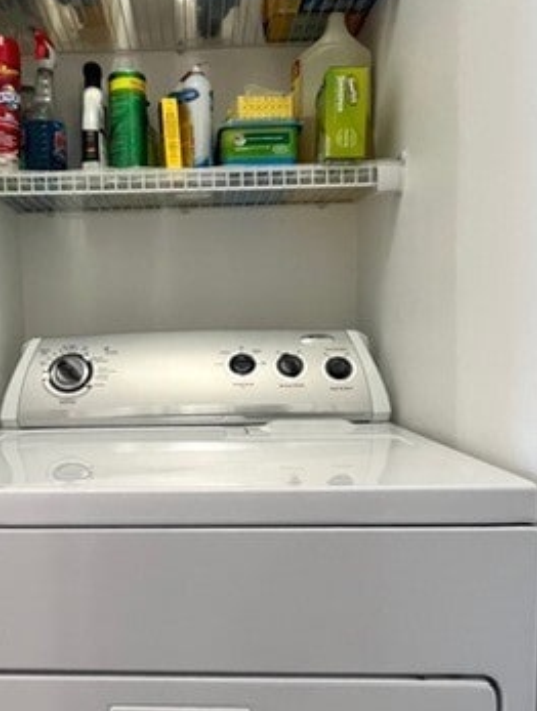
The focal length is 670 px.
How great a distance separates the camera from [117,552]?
685mm

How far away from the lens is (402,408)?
1.32 meters

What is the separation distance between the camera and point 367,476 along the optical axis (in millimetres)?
777

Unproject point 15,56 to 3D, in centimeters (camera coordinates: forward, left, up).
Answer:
(128, 49, 57)

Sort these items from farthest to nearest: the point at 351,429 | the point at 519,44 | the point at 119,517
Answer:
the point at 351,429 → the point at 519,44 → the point at 119,517

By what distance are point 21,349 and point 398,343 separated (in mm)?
825

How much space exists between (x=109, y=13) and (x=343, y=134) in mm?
543

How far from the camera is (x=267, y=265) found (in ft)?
5.27

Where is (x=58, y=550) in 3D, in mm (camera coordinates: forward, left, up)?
(681, 223, -207)

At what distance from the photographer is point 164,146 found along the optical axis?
1.35 m

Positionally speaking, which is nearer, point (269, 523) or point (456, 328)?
point (269, 523)

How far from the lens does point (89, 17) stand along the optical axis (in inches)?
54.9

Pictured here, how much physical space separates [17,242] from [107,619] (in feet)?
3.55

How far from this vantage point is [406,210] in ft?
4.18

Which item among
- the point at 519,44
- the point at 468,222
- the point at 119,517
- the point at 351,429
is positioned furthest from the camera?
the point at 351,429

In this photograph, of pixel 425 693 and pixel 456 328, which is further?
pixel 456 328

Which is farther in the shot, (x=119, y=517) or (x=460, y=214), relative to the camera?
(x=460, y=214)

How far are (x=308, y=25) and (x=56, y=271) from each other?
2.53 feet

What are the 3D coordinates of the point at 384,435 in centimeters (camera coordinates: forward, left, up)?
(115, -19, -14)

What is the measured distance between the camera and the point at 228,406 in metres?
1.30

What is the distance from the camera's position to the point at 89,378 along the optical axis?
1309mm

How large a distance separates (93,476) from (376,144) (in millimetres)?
995

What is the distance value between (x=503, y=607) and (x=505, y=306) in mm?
368
